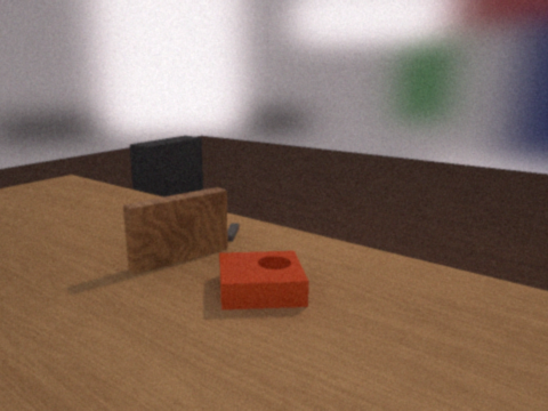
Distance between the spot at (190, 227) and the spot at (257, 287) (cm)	19.0 centimeters
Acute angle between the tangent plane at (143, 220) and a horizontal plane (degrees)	90 degrees
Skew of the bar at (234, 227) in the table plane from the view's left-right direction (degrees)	85 degrees
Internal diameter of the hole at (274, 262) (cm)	4.6 centimeters
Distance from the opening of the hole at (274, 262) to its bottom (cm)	1.6 centimeters
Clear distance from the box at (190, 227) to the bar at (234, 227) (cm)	1.9 centimeters
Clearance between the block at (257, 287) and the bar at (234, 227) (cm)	13.7 centimeters
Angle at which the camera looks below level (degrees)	16 degrees
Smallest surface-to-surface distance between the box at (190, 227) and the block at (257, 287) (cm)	7.7 centimeters
